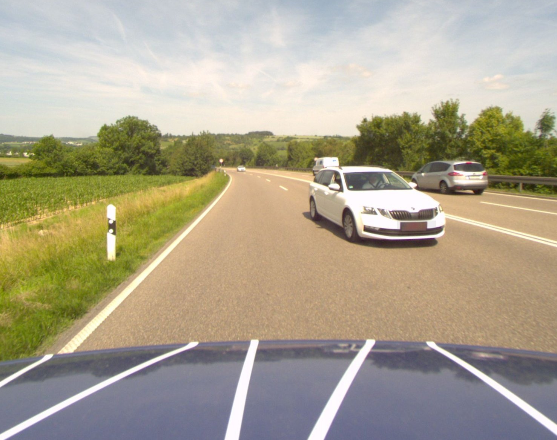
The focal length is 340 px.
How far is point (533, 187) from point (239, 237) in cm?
1823

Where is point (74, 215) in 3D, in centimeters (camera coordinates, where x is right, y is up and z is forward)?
(-994, 24, 1610)

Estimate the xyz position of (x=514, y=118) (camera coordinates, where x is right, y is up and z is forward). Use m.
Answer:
(16.12, 7.08, 24.03)

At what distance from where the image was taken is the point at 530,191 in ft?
62.7

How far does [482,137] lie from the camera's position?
24827 millimetres

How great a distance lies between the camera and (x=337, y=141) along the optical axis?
63.0 metres

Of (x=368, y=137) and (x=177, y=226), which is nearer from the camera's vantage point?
(x=177, y=226)

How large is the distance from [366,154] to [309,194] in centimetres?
3567

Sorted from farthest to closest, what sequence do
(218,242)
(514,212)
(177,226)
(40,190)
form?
(40,190), (514,212), (177,226), (218,242)

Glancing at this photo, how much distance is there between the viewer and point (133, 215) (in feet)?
33.7

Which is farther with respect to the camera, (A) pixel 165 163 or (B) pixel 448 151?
(A) pixel 165 163

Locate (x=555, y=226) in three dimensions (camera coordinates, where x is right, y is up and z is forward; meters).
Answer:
(6.84, -0.10, 9.18)

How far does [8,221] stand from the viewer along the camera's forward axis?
41.6 feet

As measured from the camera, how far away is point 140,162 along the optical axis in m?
60.5

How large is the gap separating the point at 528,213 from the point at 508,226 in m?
3.01

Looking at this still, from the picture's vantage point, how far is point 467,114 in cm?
2727

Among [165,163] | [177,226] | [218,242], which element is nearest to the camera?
[218,242]

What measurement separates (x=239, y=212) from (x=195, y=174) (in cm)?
5915

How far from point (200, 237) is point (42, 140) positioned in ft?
160

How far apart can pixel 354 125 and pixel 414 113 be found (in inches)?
400

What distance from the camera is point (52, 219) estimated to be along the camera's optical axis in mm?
14451

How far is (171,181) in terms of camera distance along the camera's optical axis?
41164 mm

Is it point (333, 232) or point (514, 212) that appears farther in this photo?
point (514, 212)
